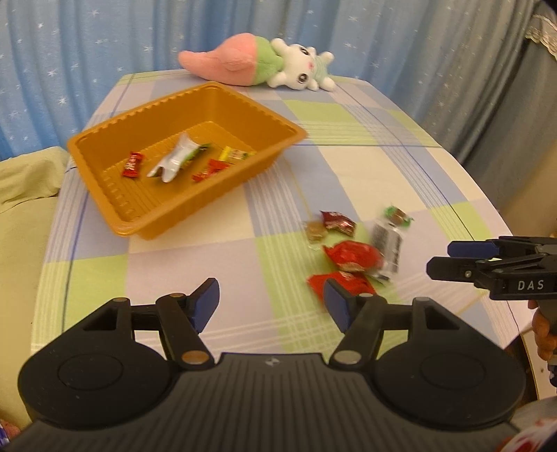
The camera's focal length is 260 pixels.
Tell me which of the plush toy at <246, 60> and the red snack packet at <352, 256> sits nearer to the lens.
The red snack packet
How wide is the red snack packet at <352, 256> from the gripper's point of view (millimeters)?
32 mm
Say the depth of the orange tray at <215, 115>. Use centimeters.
42.3 cm
